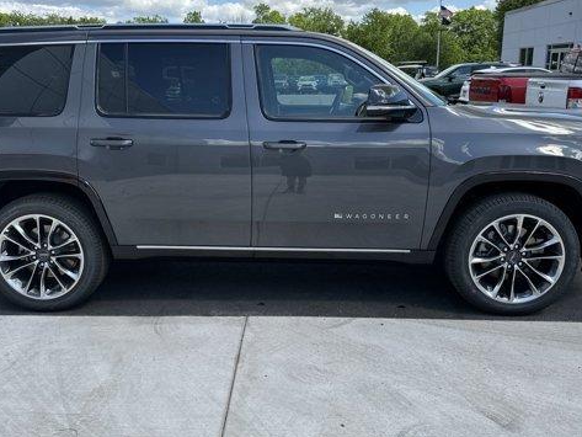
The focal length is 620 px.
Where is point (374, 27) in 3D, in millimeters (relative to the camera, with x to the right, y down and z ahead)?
(8003, -18252, 59391)

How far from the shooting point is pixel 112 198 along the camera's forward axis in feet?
13.2

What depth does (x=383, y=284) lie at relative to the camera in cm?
488

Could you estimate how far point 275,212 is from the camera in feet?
13.2

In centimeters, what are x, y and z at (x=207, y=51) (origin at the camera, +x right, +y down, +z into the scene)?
(-55, -109, 402)

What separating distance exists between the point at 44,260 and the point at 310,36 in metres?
2.33

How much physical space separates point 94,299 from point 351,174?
2.09m

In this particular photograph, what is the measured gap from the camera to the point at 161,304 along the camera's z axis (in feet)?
14.5

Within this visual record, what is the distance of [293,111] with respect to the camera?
399 cm

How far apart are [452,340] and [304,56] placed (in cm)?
202

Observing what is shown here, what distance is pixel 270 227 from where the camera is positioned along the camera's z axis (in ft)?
13.4

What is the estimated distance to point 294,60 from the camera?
4031mm

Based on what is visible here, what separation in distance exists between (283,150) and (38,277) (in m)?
1.91

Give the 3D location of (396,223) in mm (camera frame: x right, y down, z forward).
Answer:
(680, 30, 4047)

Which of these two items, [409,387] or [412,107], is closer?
[409,387]

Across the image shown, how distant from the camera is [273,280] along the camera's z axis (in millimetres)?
4953

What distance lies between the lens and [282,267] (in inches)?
207

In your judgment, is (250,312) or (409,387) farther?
(250,312)

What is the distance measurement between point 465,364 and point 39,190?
2953 mm

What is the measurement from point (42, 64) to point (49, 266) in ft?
4.42
